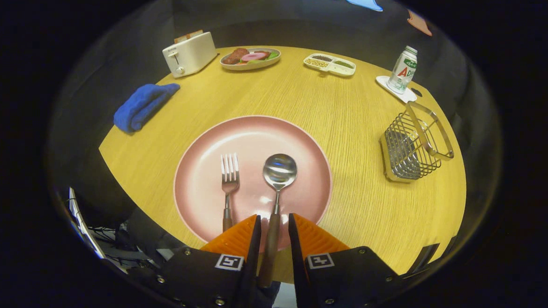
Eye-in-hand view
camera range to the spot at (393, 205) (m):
0.147
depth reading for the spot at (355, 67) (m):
0.365
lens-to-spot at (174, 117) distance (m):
0.264
